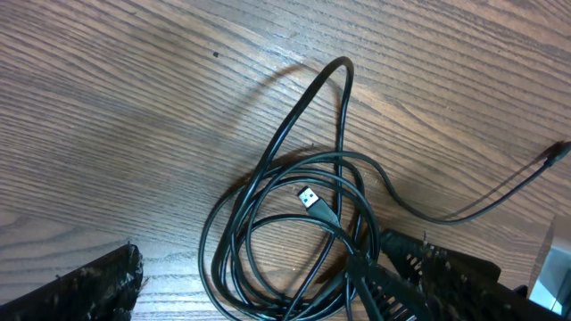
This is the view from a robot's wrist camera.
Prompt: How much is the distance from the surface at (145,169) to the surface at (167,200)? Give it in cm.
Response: around 2.6 cm

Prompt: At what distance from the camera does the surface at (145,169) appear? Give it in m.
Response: around 0.198 m

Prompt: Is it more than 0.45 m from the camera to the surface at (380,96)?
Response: no

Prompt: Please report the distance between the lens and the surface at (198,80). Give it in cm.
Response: around 19.3 cm

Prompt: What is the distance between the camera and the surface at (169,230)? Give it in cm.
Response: around 21.2 cm

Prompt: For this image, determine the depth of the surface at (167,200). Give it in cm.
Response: around 20.6 cm

